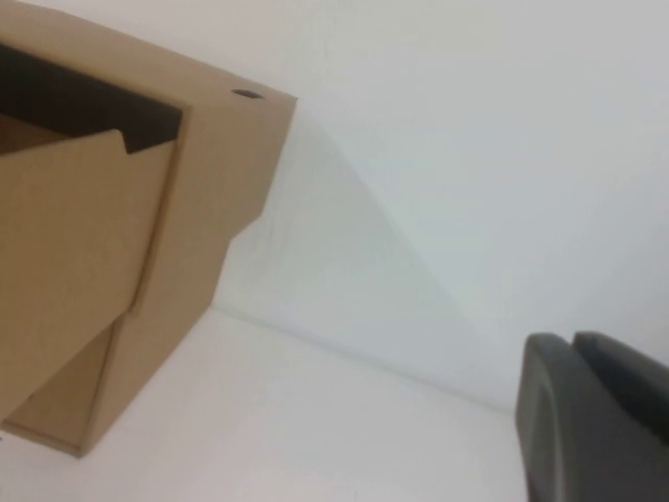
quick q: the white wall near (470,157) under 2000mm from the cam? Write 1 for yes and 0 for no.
1
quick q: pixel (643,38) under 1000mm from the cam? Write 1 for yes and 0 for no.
1
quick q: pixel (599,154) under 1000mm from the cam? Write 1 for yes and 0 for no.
1
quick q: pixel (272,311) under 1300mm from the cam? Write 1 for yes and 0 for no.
1
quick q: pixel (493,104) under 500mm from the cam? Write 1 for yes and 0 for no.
0
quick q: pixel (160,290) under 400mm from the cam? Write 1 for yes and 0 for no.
0
